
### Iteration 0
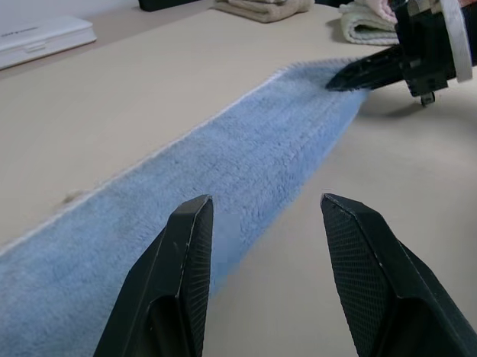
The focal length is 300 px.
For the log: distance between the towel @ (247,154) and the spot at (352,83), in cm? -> roughly 12.8 centimetres

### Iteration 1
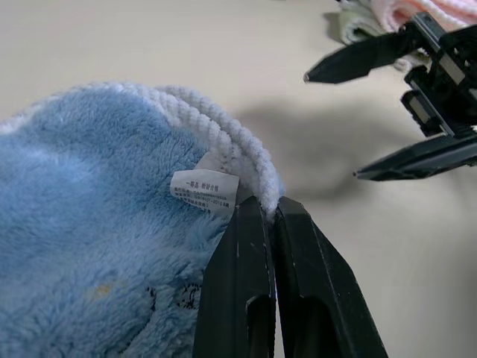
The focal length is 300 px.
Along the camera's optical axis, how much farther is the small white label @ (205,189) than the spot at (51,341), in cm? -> It's 3.4 centimetres farther away.
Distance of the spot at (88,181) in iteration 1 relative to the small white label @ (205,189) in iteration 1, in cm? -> Looks like 4.7 centimetres.
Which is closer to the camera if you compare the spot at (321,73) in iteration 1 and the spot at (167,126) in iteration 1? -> I'd say the spot at (167,126) in iteration 1.
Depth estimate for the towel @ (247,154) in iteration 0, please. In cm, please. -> About 21.8 centimetres from the camera.
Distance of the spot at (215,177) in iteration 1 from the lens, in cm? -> 10.9 centimetres, roughly.
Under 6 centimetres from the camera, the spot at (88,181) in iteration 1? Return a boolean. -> false
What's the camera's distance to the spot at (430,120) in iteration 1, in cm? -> 18.4 centimetres from the camera.
